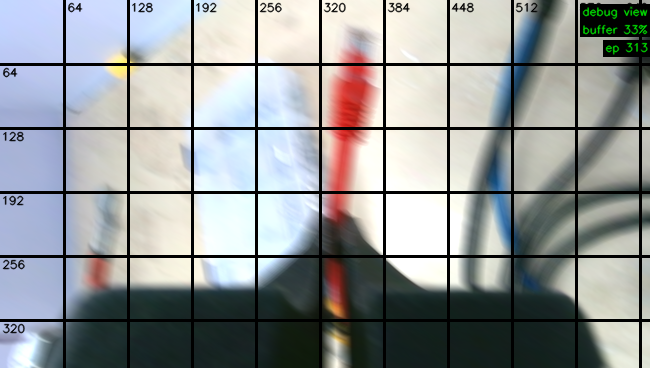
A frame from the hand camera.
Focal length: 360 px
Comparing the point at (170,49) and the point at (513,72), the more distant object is the point at (170,49).
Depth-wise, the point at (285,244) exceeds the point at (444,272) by 1.9 in.
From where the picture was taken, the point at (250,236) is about 12.4 in away.
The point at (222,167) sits 13.2 in from the camera.
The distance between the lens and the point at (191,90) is 17.7 in.
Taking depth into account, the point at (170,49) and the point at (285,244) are 13.5 in apart.
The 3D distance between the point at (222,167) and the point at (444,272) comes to 8.3 in.
